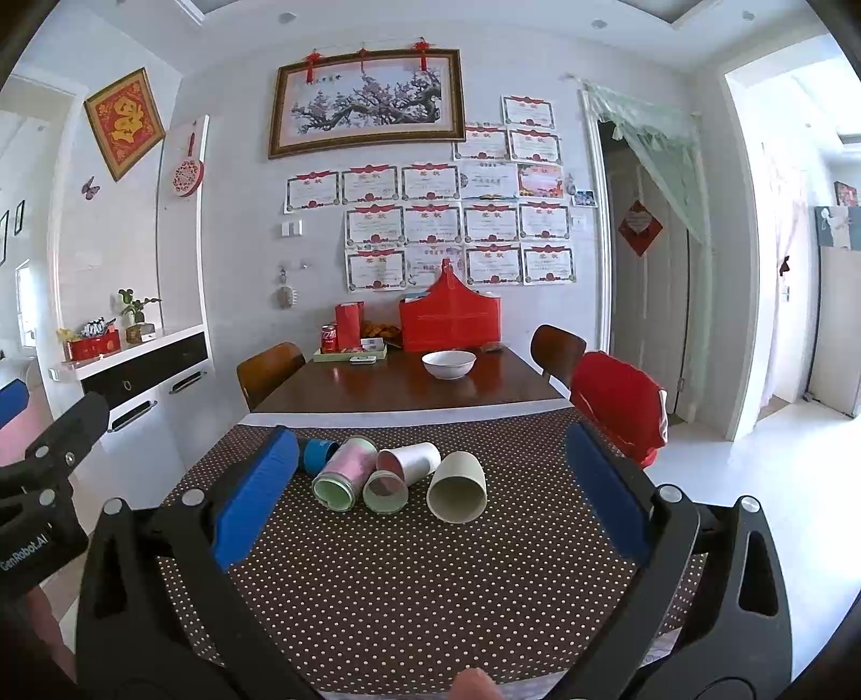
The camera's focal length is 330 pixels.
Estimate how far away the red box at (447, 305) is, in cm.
140.1
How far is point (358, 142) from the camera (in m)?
1.417
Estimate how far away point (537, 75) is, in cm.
137.2
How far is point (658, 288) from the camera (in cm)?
207.3
